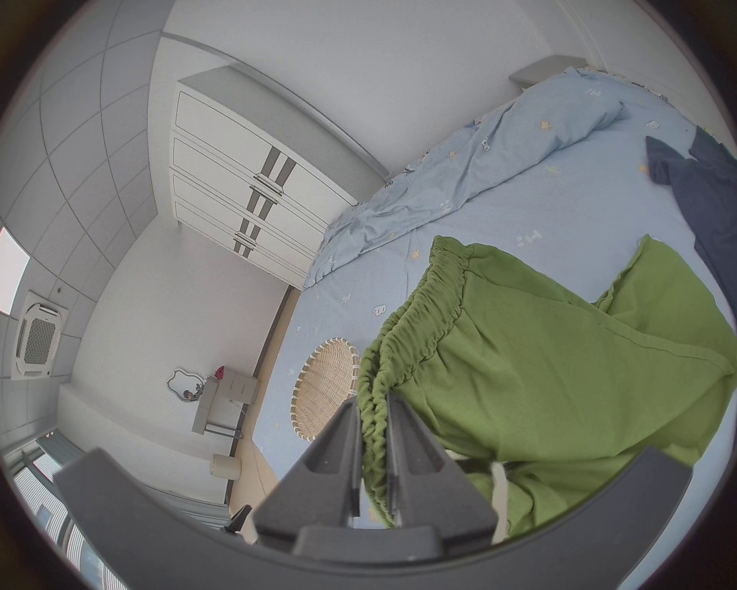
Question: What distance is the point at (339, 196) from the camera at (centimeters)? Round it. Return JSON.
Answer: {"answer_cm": 123}

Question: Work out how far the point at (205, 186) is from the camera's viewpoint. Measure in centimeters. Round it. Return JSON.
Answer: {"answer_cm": 127}

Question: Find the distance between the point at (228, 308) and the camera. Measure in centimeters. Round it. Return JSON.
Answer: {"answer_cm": 237}

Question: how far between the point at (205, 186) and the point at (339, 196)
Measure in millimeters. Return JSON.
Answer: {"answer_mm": 1227}

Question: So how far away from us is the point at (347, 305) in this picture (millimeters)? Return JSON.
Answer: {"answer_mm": 709}

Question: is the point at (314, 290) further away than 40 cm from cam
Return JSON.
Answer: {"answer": true}

